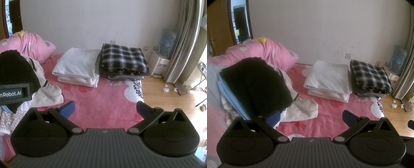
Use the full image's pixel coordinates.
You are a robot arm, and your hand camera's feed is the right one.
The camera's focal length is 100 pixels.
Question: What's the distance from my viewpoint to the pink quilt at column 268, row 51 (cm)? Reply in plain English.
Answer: The depth of the pink quilt at column 268, row 51 is 49.9 cm.

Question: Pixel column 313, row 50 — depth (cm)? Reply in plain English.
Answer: Judging by eye, pixel column 313, row 50 is 151.1 cm from the camera.

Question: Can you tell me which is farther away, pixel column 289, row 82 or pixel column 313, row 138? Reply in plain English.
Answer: In terms of distance to the camera, between pixel column 289, row 82 and pixel column 313, row 138 the larger belongs to pixel column 289, row 82.

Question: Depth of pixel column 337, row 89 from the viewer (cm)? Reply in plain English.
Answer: In this image, the depth of pixel column 337, row 89 is roughly 48.2 cm.

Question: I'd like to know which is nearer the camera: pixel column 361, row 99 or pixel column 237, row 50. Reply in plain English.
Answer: Checking pixel column 361, row 99 against pixel column 237, row 50, the one with less depth is pixel column 237, row 50.

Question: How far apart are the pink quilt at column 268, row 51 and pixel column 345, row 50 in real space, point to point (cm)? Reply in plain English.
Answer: The vector from the pink quilt at column 268, row 51 to pixel column 345, row 50 has a length of 123.2 cm.

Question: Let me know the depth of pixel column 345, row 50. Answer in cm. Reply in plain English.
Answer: The camera sees pixel column 345, row 50 at a depth of 136.5 cm.

